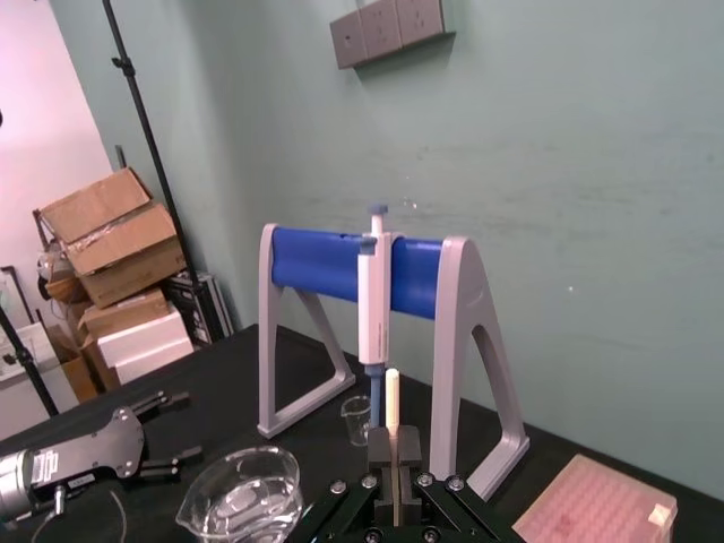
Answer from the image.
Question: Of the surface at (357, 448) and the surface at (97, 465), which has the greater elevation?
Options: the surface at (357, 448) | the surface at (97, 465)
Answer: the surface at (97, 465)

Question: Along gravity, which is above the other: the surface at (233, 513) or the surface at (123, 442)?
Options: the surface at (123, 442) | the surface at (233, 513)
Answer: the surface at (123, 442)

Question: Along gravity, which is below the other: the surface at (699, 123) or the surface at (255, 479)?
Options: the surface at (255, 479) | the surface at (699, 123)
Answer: the surface at (255, 479)

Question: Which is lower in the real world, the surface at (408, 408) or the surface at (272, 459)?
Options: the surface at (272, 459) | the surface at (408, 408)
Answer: the surface at (408, 408)

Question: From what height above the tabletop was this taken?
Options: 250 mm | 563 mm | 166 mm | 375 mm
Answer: 375 mm

